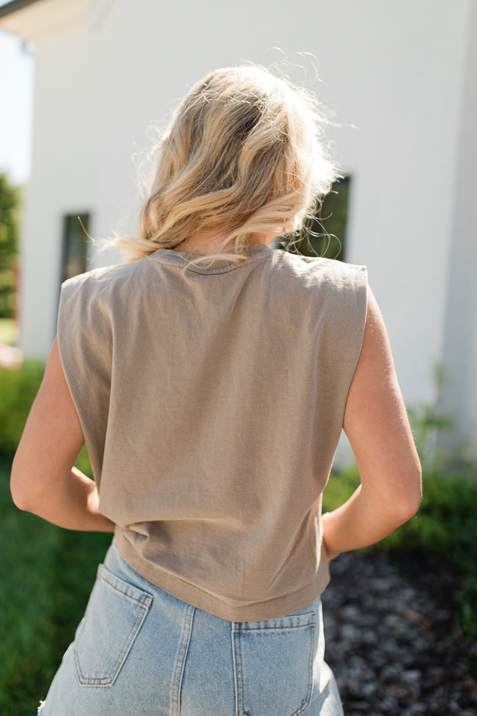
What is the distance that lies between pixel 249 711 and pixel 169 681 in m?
0.14

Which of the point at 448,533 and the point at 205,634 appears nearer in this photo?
the point at 205,634

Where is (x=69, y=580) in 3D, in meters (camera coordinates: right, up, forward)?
(-0.96, -1.26, 3.11)

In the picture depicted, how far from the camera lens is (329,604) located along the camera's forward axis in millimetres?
2896

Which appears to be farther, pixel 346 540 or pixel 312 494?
pixel 346 540

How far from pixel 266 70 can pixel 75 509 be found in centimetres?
99

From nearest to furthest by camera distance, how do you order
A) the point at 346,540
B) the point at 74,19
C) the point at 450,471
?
the point at 346,540, the point at 450,471, the point at 74,19

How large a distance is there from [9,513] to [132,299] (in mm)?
3848

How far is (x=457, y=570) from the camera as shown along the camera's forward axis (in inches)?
118

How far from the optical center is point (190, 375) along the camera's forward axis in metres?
0.93

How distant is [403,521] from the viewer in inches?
41.7

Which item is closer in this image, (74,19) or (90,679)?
(90,679)

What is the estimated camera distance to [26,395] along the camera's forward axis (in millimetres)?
5559

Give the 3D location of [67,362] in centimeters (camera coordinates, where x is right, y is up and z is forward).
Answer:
(-29, -1, 95)

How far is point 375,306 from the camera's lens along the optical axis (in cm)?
90

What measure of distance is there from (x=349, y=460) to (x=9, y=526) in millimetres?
2462

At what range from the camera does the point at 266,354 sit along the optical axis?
0.91 meters

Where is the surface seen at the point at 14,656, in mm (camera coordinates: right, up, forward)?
(-963, -1283, 2355)

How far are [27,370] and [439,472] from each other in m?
4.37

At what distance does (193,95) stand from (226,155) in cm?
15

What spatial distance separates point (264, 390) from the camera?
93 cm

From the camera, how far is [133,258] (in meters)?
1.07

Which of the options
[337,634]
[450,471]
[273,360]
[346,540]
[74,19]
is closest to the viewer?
[273,360]
